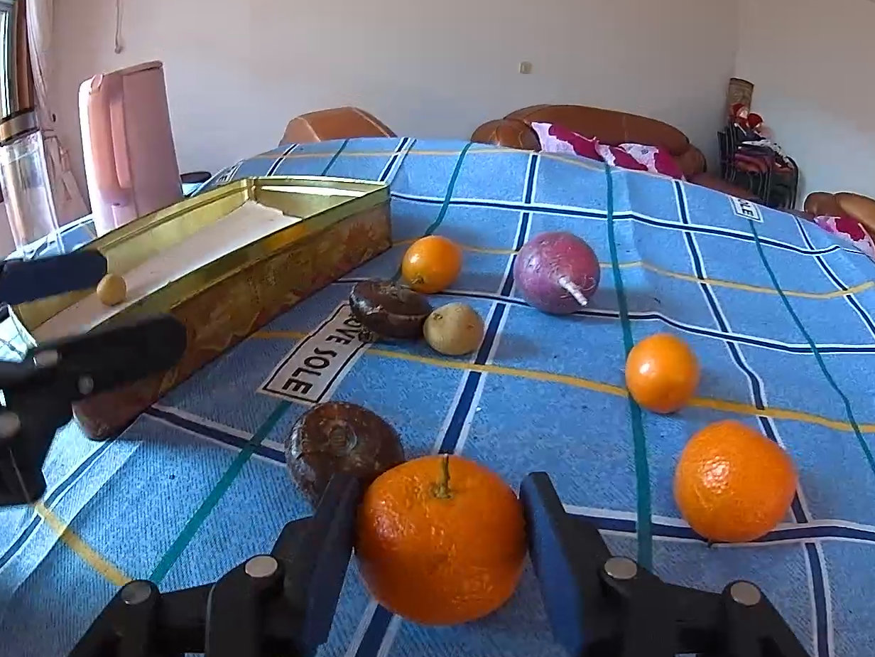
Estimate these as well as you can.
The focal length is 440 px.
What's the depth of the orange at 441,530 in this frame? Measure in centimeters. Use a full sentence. From the lens, the orange at 441,530 is about 9.4 cm away.
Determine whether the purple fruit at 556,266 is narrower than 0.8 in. no
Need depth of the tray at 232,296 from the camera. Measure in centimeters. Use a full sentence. In camera coordinates, the tray at 232,296 has a depth of 22.0 cm.
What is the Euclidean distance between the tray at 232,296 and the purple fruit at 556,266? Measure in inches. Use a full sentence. The tray at 232,296 and the purple fruit at 556,266 sit about 7.1 in from each other.
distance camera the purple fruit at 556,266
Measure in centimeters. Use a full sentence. The depth of the purple fruit at 556,266 is 23.0 cm.
